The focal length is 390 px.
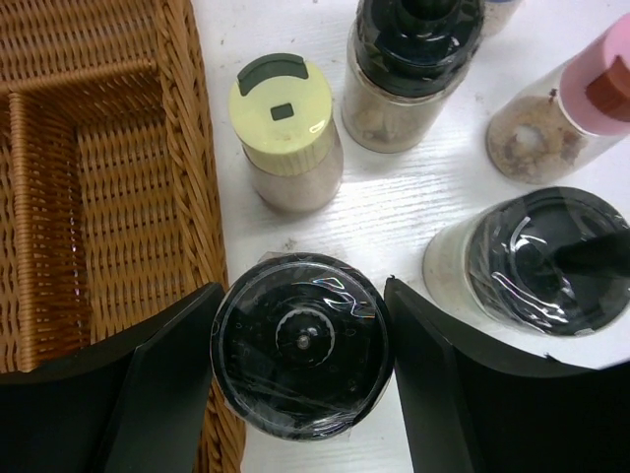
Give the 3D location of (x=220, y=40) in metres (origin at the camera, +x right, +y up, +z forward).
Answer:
(-0.071, 0.148, 0.286)

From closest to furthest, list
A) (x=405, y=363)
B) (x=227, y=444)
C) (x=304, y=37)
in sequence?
(x=405, y=363)
(x=227, y=444)
(x=304, y=37)

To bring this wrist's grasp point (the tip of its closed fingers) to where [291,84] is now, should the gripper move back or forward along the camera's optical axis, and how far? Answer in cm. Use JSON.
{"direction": "forward", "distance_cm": 2.0}

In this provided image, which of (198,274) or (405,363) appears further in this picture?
(198,274)

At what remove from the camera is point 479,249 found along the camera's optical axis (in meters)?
0.17

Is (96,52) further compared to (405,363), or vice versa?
(96,52)

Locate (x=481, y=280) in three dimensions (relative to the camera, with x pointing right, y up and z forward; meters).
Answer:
(0.070, -0.017, 0.165)

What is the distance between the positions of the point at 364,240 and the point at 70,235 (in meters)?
0.20

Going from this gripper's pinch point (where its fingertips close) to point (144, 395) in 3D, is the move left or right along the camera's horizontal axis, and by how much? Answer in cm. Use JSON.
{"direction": "left", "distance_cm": 3.1}

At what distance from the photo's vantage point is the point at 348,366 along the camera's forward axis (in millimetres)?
118

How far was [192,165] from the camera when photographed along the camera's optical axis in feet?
0.69

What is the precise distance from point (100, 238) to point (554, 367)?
0.28 m

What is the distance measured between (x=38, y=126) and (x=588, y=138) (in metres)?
0.31

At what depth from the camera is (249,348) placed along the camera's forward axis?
119mm

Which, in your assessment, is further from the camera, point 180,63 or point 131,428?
point 180,63

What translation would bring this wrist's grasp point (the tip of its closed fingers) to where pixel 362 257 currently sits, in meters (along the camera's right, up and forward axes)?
(0.036, 0.007, 0.117)

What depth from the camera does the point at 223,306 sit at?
0.12 m

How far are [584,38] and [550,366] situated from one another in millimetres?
312

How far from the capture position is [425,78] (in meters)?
0.17

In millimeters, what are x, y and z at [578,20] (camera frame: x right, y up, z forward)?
(192, 161, 281)

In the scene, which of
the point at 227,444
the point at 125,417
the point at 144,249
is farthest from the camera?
the point at 144,249

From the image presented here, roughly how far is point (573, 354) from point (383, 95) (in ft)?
0.69

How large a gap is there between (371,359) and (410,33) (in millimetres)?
134

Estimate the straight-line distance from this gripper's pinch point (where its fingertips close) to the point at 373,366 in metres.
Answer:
0.04

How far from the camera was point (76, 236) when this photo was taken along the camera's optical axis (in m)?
0.26

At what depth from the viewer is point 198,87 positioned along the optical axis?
253 millimetres

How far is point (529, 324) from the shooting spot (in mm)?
155
